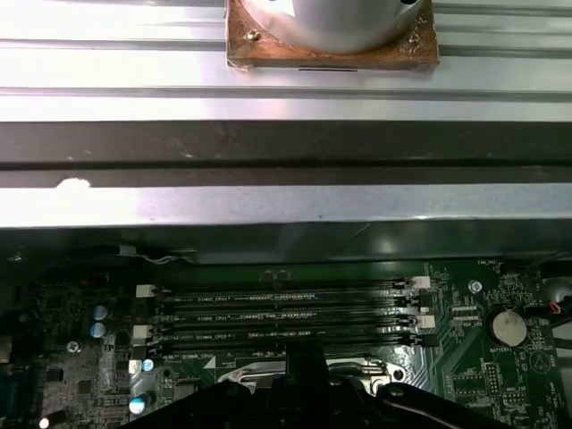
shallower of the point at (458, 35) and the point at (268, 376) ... The point at (268, 376)
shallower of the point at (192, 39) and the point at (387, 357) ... The point at (387, 357)
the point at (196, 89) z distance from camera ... 25 cm
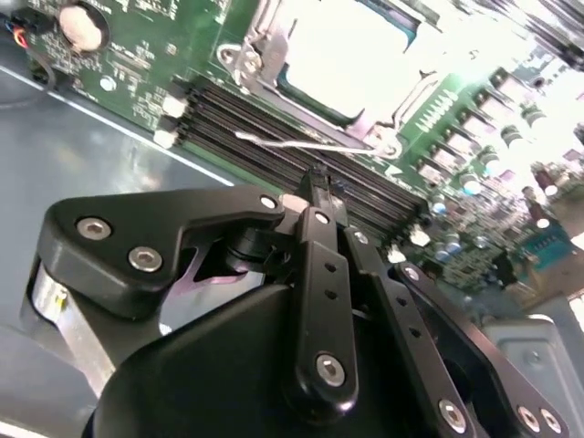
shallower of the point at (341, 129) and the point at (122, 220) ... The point at (122, 220)
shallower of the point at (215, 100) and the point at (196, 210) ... The point at (196, 210)
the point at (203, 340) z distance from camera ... 6 cm
